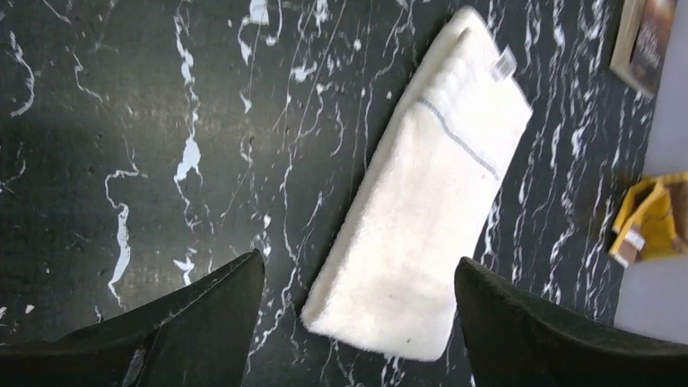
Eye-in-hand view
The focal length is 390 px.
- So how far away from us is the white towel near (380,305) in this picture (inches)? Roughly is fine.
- Roughly 13 inches from the viewpoint.
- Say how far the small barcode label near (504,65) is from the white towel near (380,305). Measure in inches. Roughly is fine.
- Around 10 inches.
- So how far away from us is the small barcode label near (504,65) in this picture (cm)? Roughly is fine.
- Roughly 38 centimetres.
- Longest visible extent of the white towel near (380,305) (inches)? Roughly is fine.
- It comes to about 12 inches.
